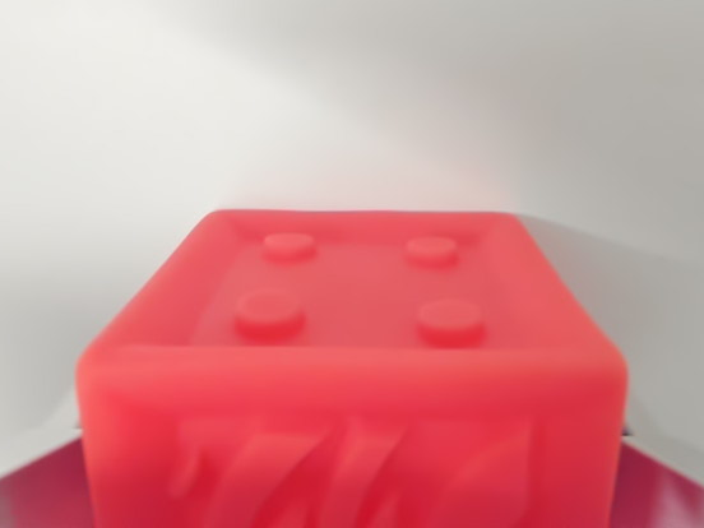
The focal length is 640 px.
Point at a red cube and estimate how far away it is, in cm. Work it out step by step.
Position in the image: (366, 369)
Edges: (78, 369), (625, 369)
Apparent size = 625 - 78 = 547 px
Physical size: about 5.9 cm
Distance from the camera = focal length * physical size / apparent size = 640 * 5.9 / 547 = 6.9 cm
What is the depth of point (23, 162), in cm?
10.7
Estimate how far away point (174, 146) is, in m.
0.106
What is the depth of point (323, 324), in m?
0.079
